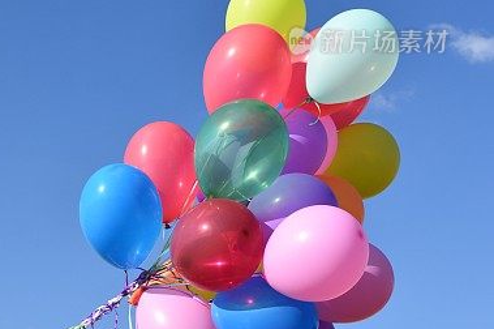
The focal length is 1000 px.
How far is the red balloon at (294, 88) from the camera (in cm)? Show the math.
Edges: (302, 61), (290, 110)
Real size ≈ 26.5 cm
Size in pixels = sqrt((302 - 290)^2 + (110 - 61)^2) = 50 px
Depth = focal length * real size / size in pixels = 1000 * 26.5 / 50 = 530.0 cm
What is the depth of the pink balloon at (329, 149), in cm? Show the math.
Edges: (327, 116), (323, 174)
Real size ≈ 30.5 cm
Size in pixels = sqrt((327 - 323)^2 + (174 - 116)^2) = 58 px
Depth = focal length * real size / size in pixels = 1000 * 30.5 / 58 = 525.9 cm
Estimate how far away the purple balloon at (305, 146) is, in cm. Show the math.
Edges: (302, 109), (302, 173)
Real size ≈ 32.5 cm
Size in pixels = 173 - 109 = 64 px
Depth = focal length * real size / size in pixels = 1000 * 32.5 / 64 = 507.8 cm
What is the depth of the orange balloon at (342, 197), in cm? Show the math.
Edges: (324, 173), (362, 224)
Real size ≈ 33.5 cm
Size in pixels = sqrt((362 - 324)^2 + (224 - 173)^2) = 64 px
Depth = focal length * real size / size in pixels = 1000 * 33.5 / 64 = 523.4 cm
